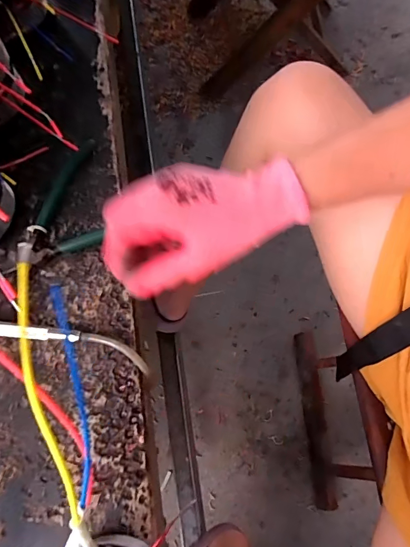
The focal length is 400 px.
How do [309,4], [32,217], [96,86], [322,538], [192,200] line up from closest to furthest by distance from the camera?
[192,200] → [32,217] → [96,86] → [322,538] → [309,4]

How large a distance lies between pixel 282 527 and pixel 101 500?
0.605 m

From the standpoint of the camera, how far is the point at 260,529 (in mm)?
737

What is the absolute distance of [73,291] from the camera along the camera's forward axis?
368mm

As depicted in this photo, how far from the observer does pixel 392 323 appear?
375 millimetres

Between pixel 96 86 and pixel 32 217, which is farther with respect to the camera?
pixel 96 86

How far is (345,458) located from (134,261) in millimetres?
706

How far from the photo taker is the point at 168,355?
2.384 ft

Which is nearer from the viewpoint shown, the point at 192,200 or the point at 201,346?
the point at 192,200

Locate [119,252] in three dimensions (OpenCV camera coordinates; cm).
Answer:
(-5.7, -1.2, 30.3)

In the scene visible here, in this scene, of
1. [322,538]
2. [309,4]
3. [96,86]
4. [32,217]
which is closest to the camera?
[32,217]

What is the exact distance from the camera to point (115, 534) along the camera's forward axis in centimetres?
28.6

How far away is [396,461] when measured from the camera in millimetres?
391

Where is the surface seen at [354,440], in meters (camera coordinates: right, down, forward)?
(0.324, 0.362, 0.784)

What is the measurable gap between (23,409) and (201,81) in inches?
41.04

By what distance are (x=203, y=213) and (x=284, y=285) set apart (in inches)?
26.90

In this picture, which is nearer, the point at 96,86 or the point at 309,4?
the point at 96,86

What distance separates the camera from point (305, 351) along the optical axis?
853 millimetres

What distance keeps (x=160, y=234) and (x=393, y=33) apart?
4.039 feet

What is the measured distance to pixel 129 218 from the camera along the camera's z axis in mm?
294

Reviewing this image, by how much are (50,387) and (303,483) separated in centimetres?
64.4

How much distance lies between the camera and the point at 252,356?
874 millimetres

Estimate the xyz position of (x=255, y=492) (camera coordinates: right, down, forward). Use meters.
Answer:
(0.111, 0.451, 0.767)
